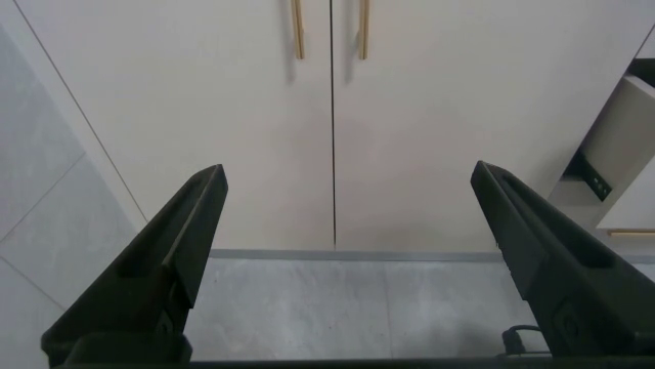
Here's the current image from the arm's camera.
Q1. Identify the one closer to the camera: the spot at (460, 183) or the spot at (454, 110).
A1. spot at (454, 110)

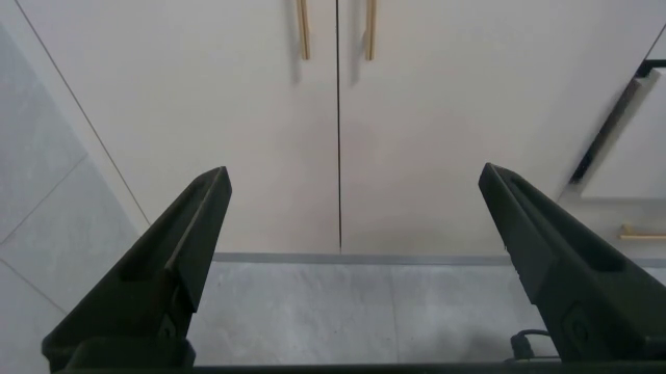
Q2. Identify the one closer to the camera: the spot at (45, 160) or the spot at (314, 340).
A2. spot at (45, 160)

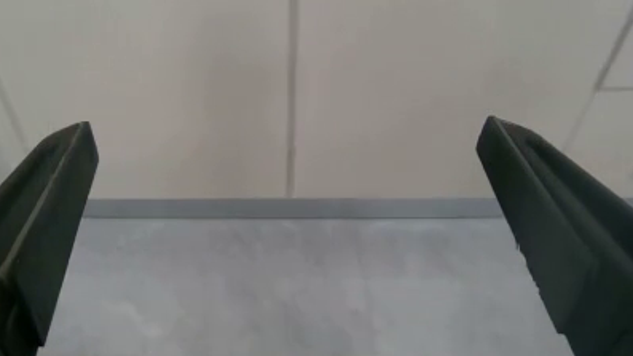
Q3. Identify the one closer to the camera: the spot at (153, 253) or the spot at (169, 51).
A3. spot at (169, 51)

